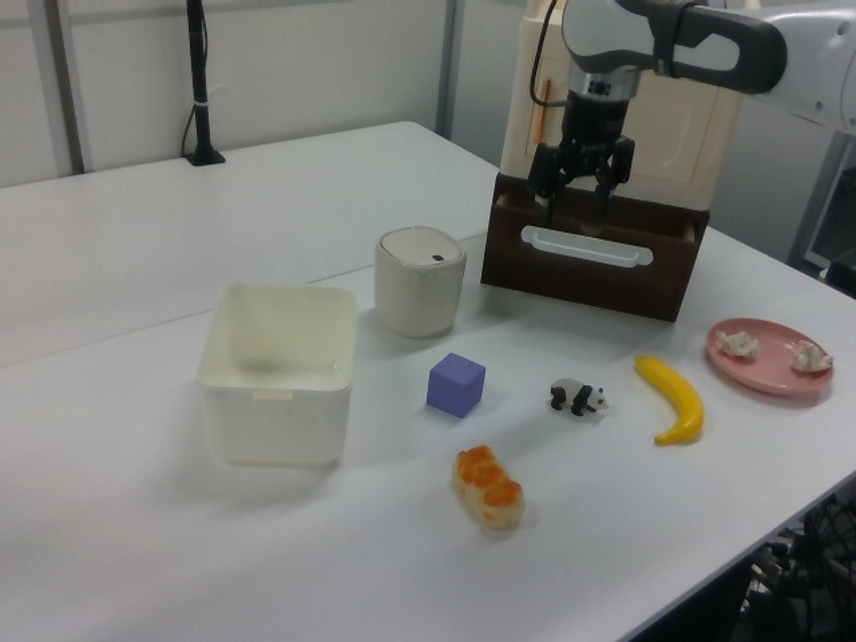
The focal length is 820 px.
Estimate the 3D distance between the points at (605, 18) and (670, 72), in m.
0.091
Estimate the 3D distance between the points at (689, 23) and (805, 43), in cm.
10.4
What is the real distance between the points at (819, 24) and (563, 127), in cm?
37.2
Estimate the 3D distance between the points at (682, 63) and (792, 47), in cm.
9.7
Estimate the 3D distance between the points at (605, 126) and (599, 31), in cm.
19.2
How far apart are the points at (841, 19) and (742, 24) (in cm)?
7.6
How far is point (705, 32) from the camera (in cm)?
72.3
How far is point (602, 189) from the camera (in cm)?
108.8
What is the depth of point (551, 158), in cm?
100.0
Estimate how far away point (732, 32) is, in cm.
70.5
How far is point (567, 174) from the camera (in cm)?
102.3
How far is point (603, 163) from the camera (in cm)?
103.9
